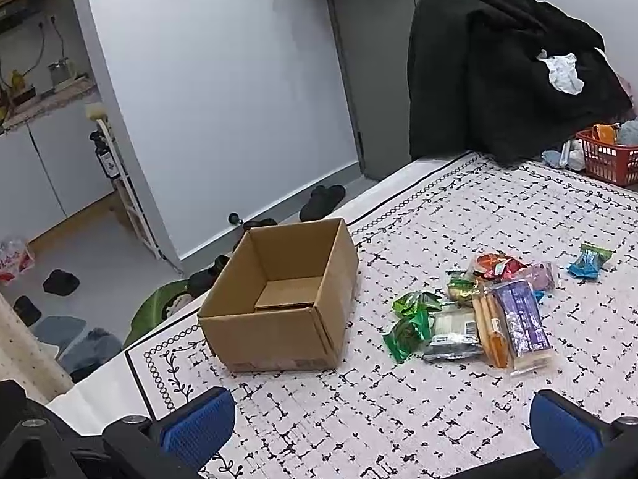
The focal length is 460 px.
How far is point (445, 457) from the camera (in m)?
0.402
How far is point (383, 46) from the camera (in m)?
1.556
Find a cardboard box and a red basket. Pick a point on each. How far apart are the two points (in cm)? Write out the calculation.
Cardboard box: at (269, 273), depth ≈ 69.6 cm
Red basket: at (616, 164), depth ≈ 74.0 cm
Offset in the image plane ≈ 62.8 cm
Depth offset = 74.0 - 69.6 = 4.4 cm
Total distance = √(offset in the image plane² + depth offset²) = √(62.8² + 4.4²) = 63.0 cm
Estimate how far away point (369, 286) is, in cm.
65.5
